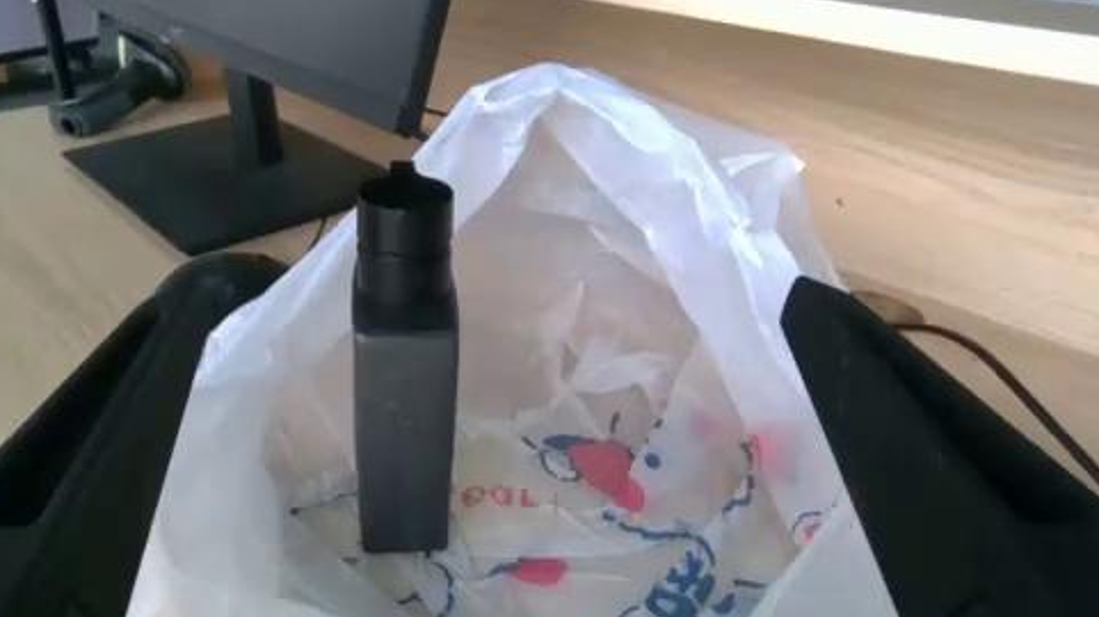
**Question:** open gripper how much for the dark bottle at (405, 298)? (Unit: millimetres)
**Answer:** 30 millimetres

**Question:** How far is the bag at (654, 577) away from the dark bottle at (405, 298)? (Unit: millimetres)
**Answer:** 140 millimetres

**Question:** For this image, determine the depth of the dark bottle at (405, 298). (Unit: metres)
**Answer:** 0.218 metres

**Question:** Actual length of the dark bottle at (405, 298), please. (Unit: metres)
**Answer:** 0.135 metres

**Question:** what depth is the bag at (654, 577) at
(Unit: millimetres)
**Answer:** 267 millimetres

